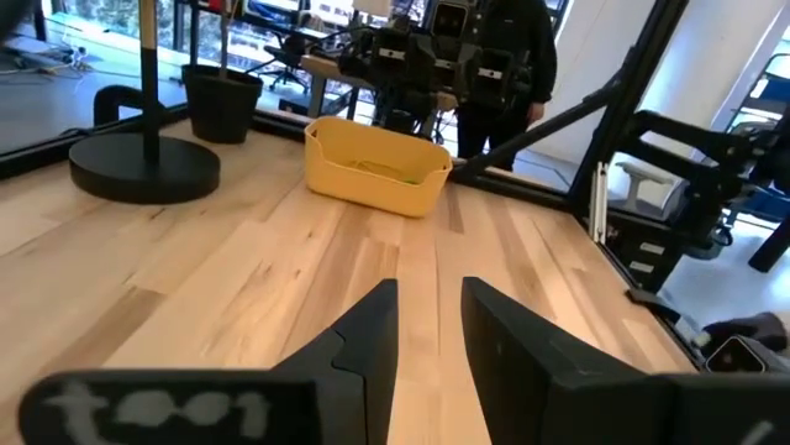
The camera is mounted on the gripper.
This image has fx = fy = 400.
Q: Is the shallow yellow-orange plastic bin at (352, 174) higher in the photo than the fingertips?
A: Yes.
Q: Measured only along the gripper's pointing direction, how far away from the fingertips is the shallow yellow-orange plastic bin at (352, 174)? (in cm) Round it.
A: Still 43 cm.
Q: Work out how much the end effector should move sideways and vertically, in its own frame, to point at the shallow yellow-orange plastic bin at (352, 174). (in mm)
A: Go 72 mm left and 61 mm down.
